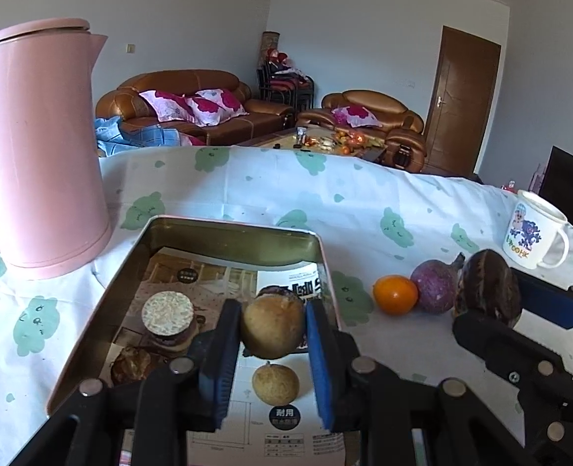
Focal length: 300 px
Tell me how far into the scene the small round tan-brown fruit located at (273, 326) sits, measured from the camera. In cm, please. That's 10 cm.
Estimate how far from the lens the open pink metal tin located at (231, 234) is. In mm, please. The open pink metal tin located at (231, 234) sits about 264 mm away.
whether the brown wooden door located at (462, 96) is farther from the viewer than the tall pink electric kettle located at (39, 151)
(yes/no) yes
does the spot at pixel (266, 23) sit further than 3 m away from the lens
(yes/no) yes
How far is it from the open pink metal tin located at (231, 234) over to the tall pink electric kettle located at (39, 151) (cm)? About 19 cm, straight-line.
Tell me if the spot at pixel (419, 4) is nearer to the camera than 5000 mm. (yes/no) yes
